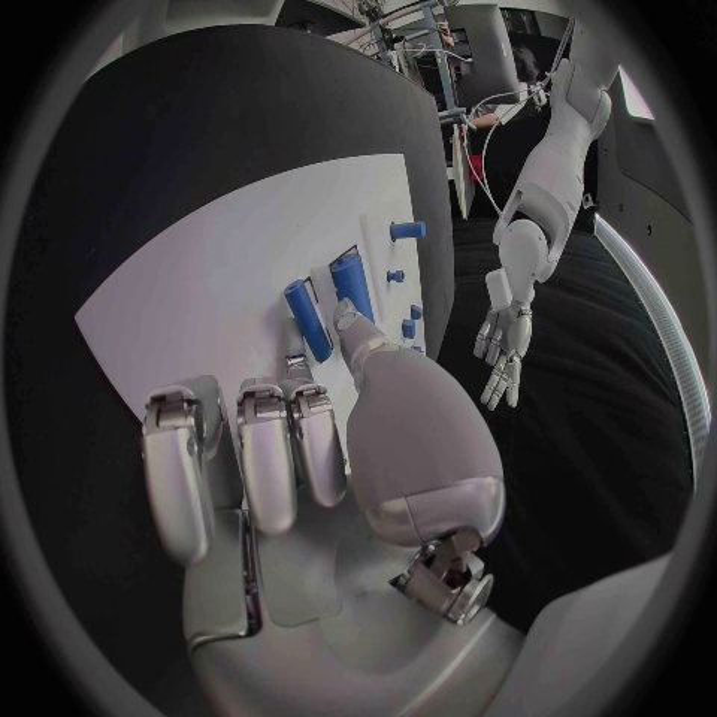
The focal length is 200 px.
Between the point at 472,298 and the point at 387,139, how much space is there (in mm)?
1212

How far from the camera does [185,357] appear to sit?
9.1 cm

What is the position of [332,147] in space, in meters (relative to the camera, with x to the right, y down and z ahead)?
(-0.020, -0.162, 0.151)

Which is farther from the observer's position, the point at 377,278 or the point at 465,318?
the point at 465,318

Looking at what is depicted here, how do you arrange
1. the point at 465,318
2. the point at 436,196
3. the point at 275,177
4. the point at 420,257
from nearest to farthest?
the point at 275,177
the point at 420,257
the point at 436,196
the point at 465,318

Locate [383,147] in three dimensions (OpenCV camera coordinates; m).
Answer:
(0.041, -0.229, 0.213)

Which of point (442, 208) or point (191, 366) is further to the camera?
point (442, 208)

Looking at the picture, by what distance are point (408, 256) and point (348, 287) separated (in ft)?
0.617

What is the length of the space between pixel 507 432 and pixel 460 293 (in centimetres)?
85.7

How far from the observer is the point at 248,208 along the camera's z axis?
0.352 feet

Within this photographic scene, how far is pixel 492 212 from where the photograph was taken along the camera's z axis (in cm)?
168.2

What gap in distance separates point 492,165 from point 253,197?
2451 mm

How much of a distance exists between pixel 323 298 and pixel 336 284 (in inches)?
0.76

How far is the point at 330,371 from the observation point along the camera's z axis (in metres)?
0.194

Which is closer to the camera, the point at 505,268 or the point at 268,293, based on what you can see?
the point at 268,293

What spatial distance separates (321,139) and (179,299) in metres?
0.161

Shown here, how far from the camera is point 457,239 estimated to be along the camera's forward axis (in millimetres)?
1667

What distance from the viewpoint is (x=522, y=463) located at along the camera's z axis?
556 mm

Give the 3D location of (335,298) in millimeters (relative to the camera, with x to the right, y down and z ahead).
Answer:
(-16, -44, 179)

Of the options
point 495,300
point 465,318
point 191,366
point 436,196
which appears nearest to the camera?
point 191,366

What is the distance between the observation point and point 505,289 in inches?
9.55

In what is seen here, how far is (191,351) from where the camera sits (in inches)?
3.68

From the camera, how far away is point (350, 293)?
0.520 ft
